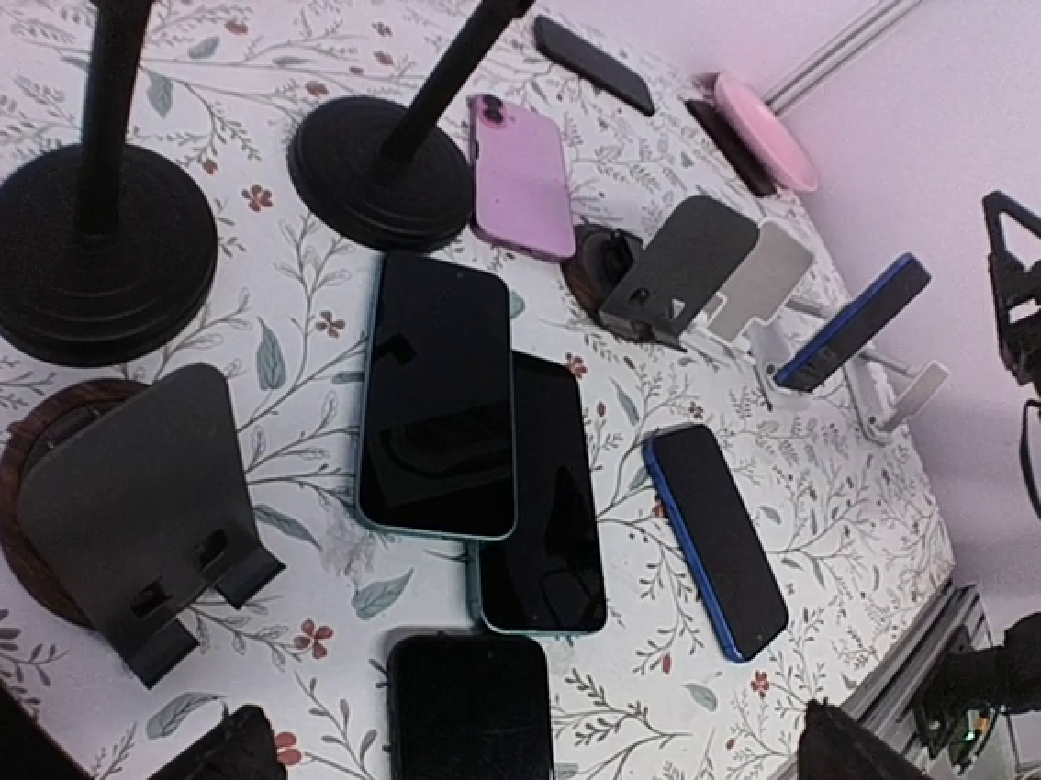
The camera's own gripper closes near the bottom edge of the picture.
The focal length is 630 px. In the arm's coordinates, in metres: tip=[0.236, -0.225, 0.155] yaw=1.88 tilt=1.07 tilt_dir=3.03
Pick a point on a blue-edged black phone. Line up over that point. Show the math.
Blue-edged black phone: pixel (727, 560)
Going straight down, the gripper lands at: (298, 729)
Gap right in the picture ~ 0.243 m
Gap up in the picture ~ 0.103 m
Picture right, in the arm's axes = (cos(yaw), sin(yaw)) = (cos(1.88), sin(1.88)) = (-0.304, 0.953)
Picture up, in the arm's axes = (-sin(yaw), cos(yaw)) = (-0.953, -0.304)
Move = gap right * picture right + gap up * picture up = 0.243 * (-0.304, 0.953) + 0.103 * (-0.953, -0.304) = (-0.172, 0.200) m
New position = tip + move = (0.236, -0.225) + (-0.172, 0.200) = (0.064, -0.025) m
Distance to move = sqrt((-0.172)**2 + 0.200**2) = 0.264 m
Lined up before moving (within 0.02 m)? 0.264 >= 0.02, so no
